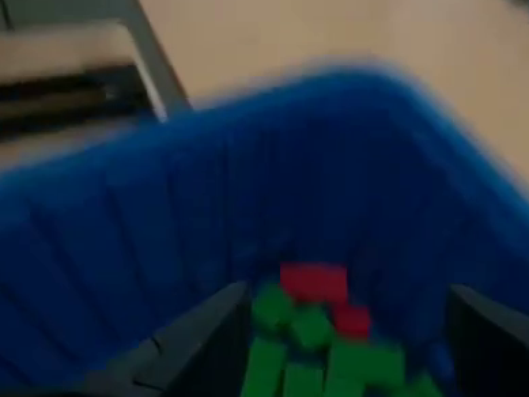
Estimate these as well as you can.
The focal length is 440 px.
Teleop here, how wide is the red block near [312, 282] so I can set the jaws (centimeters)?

3.4 cm

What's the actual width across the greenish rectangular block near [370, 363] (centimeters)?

3.0 cm

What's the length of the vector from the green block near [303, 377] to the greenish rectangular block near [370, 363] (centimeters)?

5.4 cm

